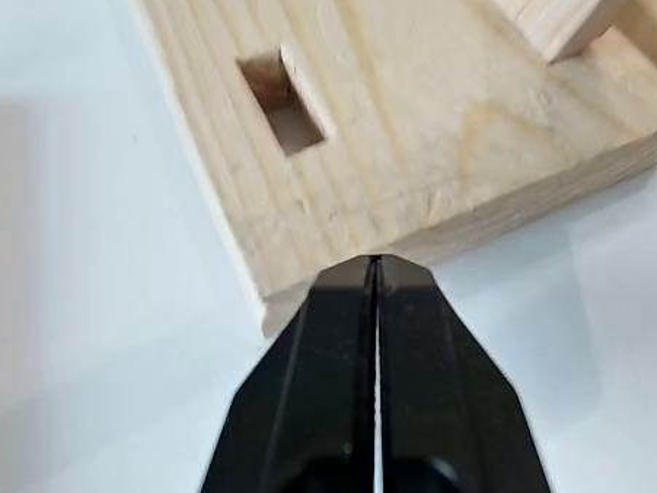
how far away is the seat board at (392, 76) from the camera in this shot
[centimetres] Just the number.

12.6

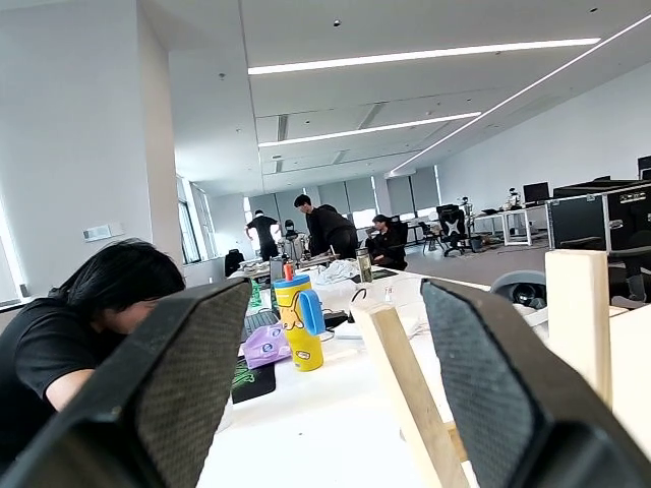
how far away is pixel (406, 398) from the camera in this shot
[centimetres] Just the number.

18.2

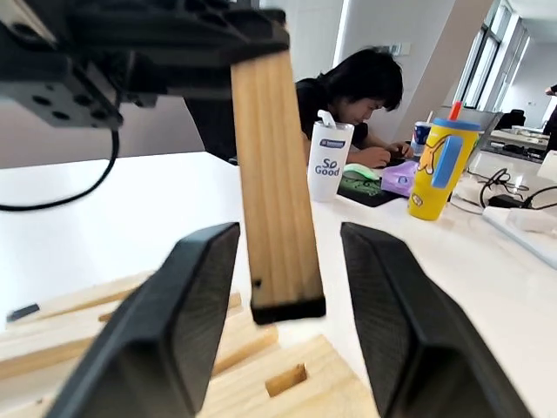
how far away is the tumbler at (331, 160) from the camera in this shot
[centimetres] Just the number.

55.6

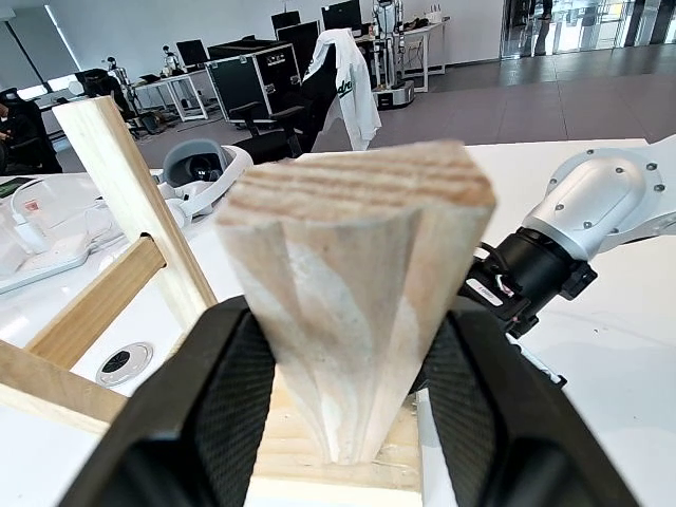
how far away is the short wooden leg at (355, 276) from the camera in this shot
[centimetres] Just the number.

6.4

